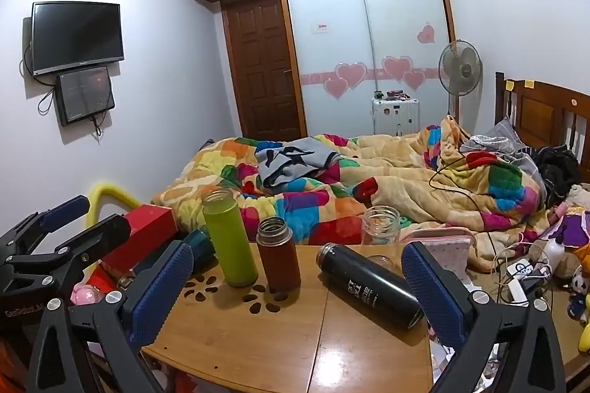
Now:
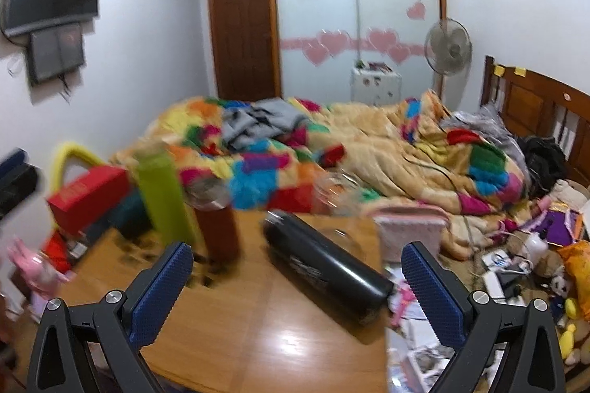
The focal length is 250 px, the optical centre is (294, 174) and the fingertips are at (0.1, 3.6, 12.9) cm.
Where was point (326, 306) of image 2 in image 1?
[377, 318]
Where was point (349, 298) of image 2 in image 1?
[396, 309]
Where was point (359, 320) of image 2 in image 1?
[407, 325]
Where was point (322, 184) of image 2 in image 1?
[366, 217]
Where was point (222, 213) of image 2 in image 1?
[284, 249]
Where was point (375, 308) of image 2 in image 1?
[419, 315]
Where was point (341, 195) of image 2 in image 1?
[380, 225]
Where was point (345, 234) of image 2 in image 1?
[387, 259]
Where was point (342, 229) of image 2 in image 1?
[384, 255]
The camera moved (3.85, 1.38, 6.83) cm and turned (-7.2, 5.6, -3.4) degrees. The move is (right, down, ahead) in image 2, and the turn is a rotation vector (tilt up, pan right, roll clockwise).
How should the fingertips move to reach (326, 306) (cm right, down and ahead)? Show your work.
Same point in image 1: (377, 318)
Lens distortion: too large to triangulate
Depth ≈ 28.6 cm
Right of the camera ≈ 4.1 cm
Down from the camera ≈ 16.8 cm
Offset = (right, down, depth) - fingertips = (4.1, 16.8, 28.6) - (0.1, 3.6, 12.9) = (4.0, 13.2, 15.7) cm
If I closed now, would that point be between the fingertips? no
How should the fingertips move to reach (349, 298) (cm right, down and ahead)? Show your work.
Same point in image 1: (396, 309)
Lens distortion: too large to triangulate
Depth ≈ 25.2 cm
Right of the camera ≈ 6.2 cm
Down from the camera ≈ 13.9 cm
Offset = (right, down, depth) - fingertips = (6.2, 13.9, 25.2) - (0.1, 3.6, 12.9) = (6.1, 10.3, 12.3) cm
If I closed now, would that point be between the fingertips? no
